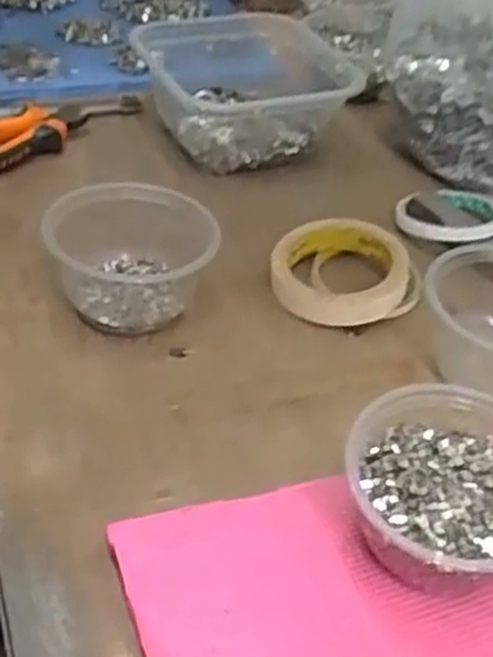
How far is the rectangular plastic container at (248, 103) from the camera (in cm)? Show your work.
Edges: (149, 80), (365, 80)
True span ≈ 20.1 cm
Span in the image = 365 - 149 = 216 px
Focal length ≈ 840 px
Distance from the camera = focal length · true span / span in the image = 840 · 20.1 / 216 = 78.2 cm
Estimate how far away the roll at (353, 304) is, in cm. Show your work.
Edges: (270, 275), (416, 275)
True span ≈ 10.8 cm
Span in the image = 416 - 270 = 146 px
Distance from the camera = focal length · true span / span in the image = 840 · 10.8 / 146 = 62.1 cm
